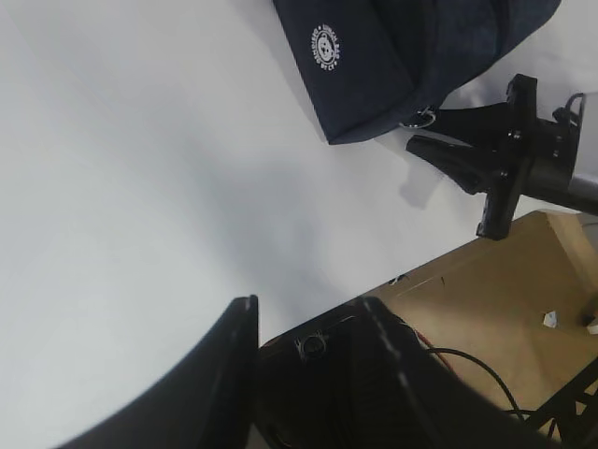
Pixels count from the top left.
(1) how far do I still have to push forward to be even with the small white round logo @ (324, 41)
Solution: 29.9 cm.
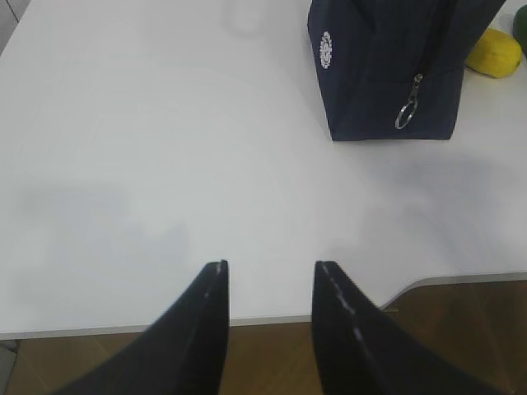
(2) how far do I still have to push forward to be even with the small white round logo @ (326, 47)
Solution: 30.7 cm.
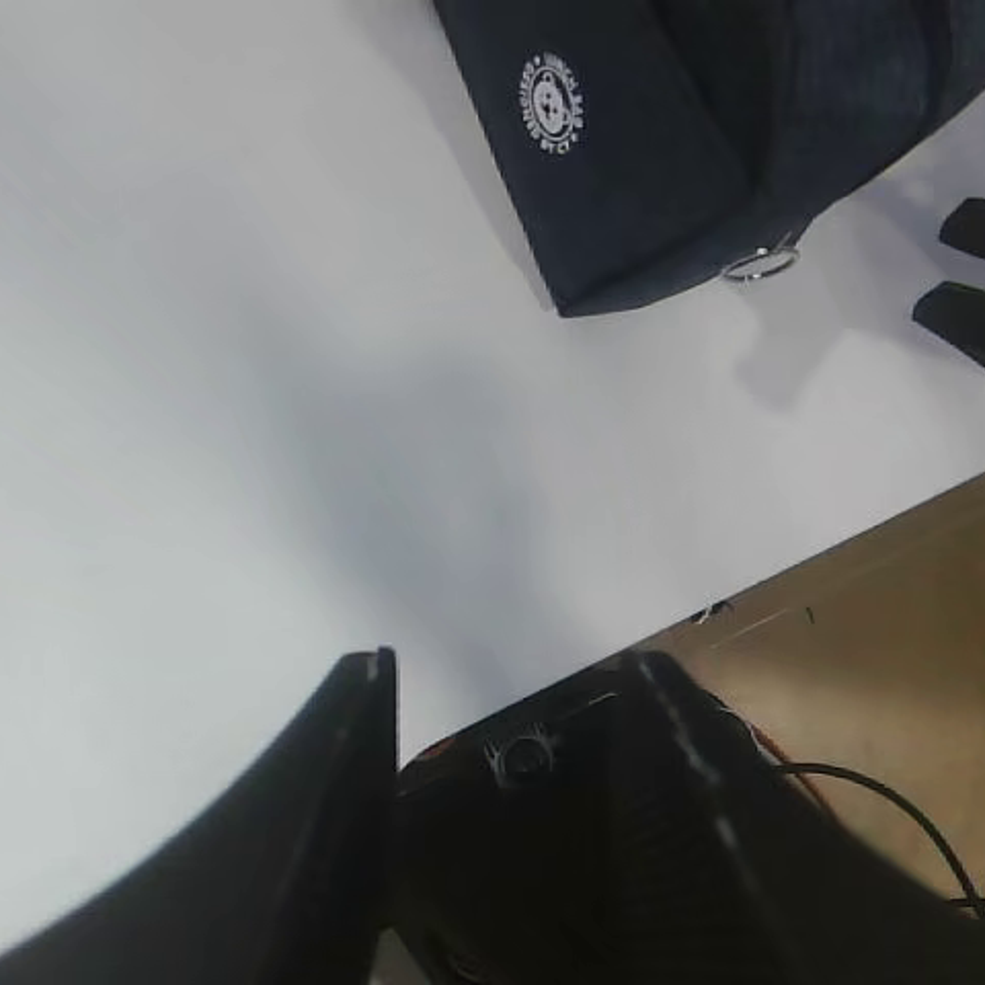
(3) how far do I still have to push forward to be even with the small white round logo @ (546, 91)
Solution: 30.2 cm.
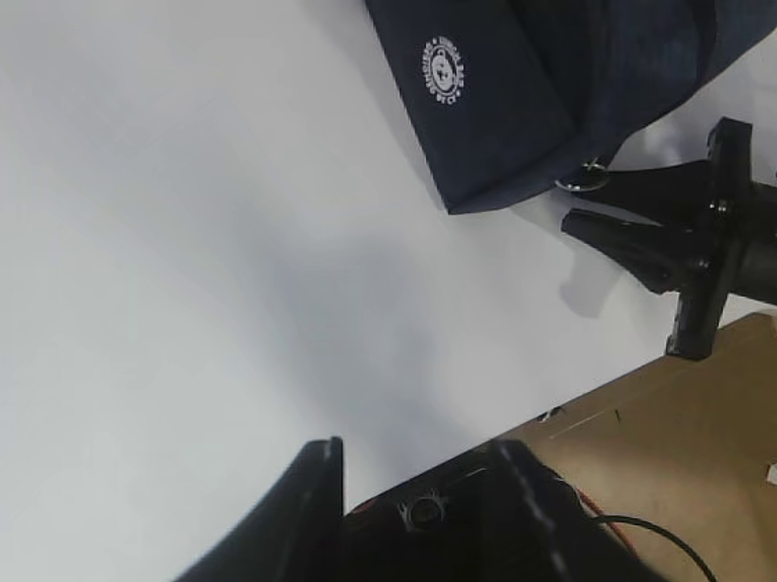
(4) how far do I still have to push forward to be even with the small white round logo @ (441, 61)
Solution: 30.1 cm.
